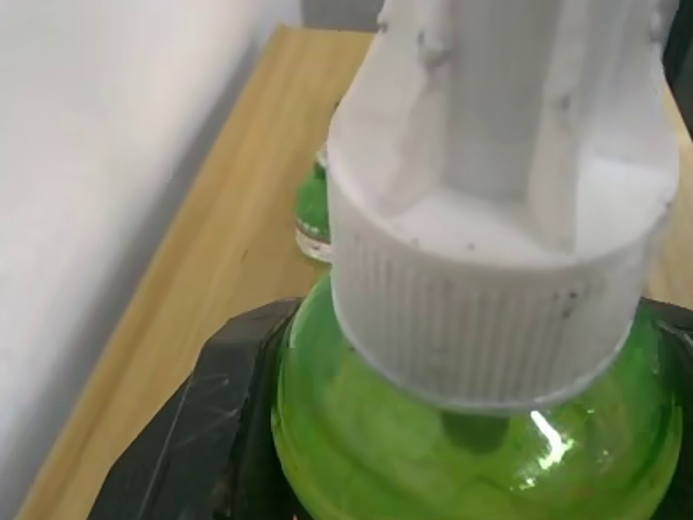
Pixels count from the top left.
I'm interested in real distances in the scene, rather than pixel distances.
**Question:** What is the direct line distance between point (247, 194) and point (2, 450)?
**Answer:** 17.6 centimeters

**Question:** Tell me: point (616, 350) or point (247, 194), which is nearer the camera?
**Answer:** point (616, 350)

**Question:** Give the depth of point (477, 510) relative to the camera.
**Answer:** 6.1 centimeters

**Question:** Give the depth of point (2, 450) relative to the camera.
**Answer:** 28.2 centimeters

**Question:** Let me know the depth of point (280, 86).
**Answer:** 49.5 centimeters

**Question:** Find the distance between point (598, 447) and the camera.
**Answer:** 6.3 centimeters

